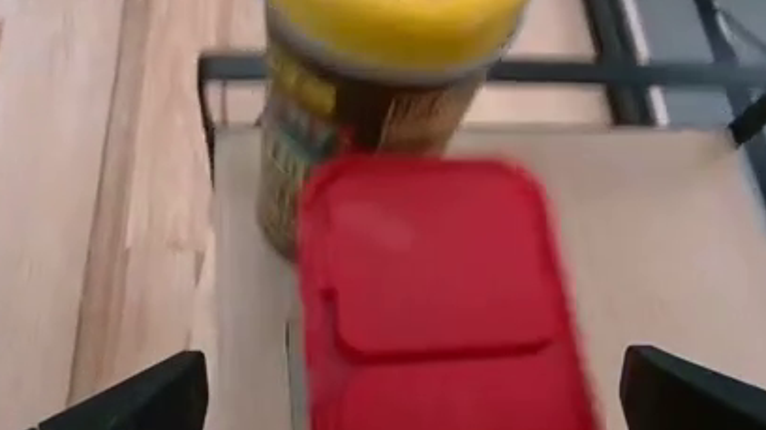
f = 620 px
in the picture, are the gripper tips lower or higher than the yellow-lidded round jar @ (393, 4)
In the picture, the gripper tips appear lower than the yellow-lidded round jar @ (393, 4).

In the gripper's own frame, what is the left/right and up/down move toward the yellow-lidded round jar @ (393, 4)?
You'd move 0.006 m to the left and 0.061 m up.

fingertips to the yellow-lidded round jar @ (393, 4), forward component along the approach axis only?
That'd be 0.006 m.

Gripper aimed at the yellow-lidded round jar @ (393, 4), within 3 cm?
No.

